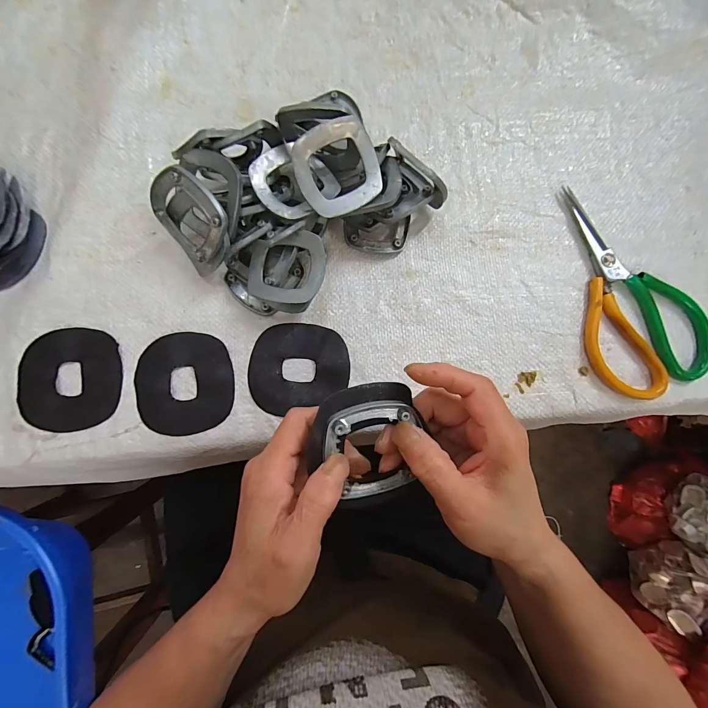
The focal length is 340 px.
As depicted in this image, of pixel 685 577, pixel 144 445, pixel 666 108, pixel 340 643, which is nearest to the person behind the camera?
pixel 340 643

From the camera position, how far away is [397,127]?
31.8 centimetres

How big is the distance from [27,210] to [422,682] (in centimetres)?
45.4

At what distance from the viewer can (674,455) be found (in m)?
0.932

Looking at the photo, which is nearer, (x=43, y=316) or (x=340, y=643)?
(x=340, y=643)

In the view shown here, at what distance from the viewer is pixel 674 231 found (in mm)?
312

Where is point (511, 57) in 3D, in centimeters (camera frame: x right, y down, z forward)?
(15.3, -28.8, 33.2)

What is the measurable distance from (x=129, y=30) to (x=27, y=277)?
9.16 inches

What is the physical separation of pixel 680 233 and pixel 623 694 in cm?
36.0

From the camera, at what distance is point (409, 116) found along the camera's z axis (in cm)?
32.1

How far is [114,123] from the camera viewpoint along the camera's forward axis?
29.5 centimetres

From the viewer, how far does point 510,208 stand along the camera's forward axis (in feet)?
1.020

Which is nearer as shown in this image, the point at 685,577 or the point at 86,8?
the point at 86,8

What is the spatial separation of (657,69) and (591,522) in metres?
1.076

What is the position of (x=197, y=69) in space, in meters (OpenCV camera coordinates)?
(-0.144, -0.262, 0.315)

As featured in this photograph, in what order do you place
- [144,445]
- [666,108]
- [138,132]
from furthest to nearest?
[666,108] → [138,132] → [144,445]

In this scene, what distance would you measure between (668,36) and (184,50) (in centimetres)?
45.6

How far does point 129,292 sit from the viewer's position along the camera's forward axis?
28.8 cm

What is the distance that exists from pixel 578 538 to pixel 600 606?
0.968 metres

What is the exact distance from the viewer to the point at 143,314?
0.287m

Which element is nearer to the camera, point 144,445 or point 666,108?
point 144,445

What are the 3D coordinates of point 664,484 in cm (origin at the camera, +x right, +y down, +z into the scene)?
(83.4, 35.1, 91.7)

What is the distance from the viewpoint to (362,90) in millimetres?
322
